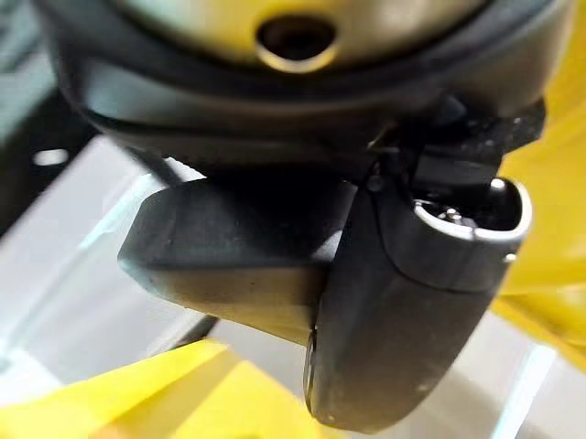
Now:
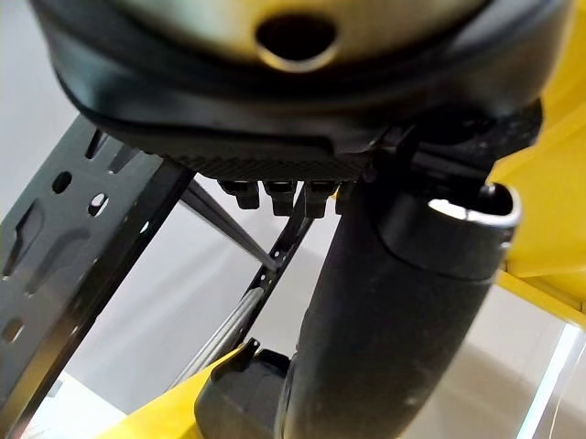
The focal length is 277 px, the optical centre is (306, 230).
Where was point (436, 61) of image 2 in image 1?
on the gripper
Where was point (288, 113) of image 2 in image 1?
on the gripper
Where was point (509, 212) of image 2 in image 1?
on the gripper
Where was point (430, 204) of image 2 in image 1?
moved
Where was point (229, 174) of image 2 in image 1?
on the gripper
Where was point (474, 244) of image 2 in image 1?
on the gripper
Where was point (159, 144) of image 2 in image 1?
on the gripper
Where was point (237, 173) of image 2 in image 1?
on the gripper
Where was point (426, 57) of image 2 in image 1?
on the gripper
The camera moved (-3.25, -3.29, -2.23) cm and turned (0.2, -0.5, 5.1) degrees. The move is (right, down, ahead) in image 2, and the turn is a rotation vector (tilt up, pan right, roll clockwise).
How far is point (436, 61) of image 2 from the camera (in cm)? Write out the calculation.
Same point in image 1: it moves with the camera, so can't triangulate
Estimated depth ~ 4.5 cm
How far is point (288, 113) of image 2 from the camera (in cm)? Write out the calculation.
Same point in image 1: it moves with the camera, so can't triangulate
Estimated depth ~ 5.1 cm
